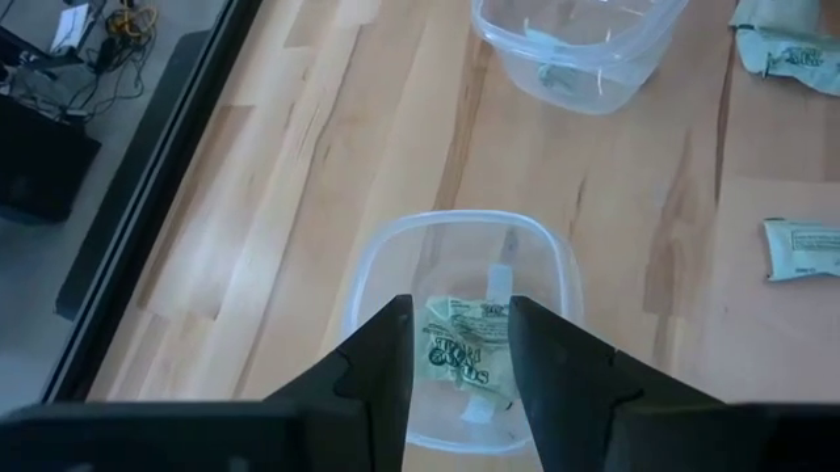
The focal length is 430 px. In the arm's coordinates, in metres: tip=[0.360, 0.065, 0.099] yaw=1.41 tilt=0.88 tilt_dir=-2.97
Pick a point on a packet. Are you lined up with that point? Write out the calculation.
Packet: at (803, 243)
Going straight down, the gripper lands at: (526, 371)
Error right in the picture ≈ 0.108 m
Error up in the picture ≈ 0.036 m
Picture right, in the arm's axes = (cos(yaw), sin(yaw)) = (cos(1.41), sin(1.41)) = (0.160, 0.987)
Picture up, in the arm's axes = (-sin(yaw), cos(yaw)) = (-0.987, 0.160)
Move = error right × picture right + error up × picture up = 0.108 × (0.160, 0.987) + 0.036 × (-0.987, 0.160) = (-0.018, 0.112) m
Goal = tip + move = (0.360, 0.065) + (-0.018, 0.112) = (0.342, 0.177) m
Distance to move = √((-0.018)² + 0.112²) = 0.113 m
Lined up (within 0.02 m)? 0.113 ≥ 0.02, so no
